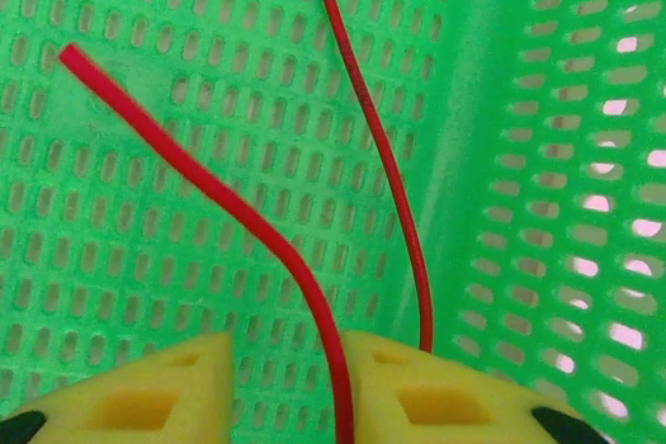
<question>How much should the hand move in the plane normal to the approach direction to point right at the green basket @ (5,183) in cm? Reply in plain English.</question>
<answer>Relative to where the gripper currently aims, the green basket @ (5,183) lies 6.9 cm to the left and 1.6 cm up.</answer>
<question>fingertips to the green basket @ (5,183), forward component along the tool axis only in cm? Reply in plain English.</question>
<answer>For the fingertips to be even with the green basket @ (5,183), the arm must advance 4.0 cm.</answer>
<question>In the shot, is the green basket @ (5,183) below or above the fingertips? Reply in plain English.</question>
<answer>The green basket @ (5,183) appears above the fingertips in the shot.</answer>
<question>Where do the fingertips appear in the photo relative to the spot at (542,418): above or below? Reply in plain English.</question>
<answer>In the photo, the fingertips are above the spot at (542,418).</answer>
